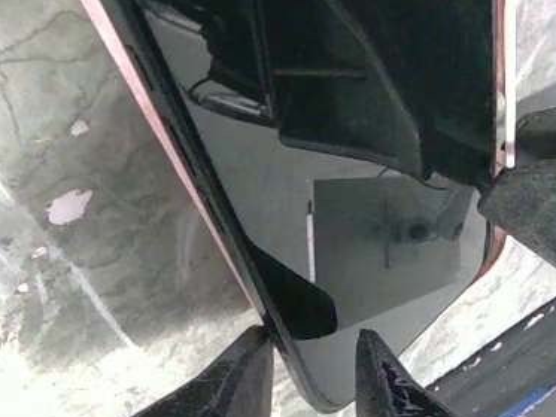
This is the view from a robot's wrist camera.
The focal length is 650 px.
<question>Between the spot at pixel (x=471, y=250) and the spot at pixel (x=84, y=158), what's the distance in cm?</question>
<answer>~9.7cm</answer>
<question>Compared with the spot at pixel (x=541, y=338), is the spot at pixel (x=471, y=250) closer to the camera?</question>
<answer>Yes</answer>
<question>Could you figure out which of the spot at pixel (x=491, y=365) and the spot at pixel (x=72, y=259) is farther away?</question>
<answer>The spot at pixel (x=491, y=365)</answer>
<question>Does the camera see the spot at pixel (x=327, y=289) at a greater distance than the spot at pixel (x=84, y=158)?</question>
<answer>Yes</answer>
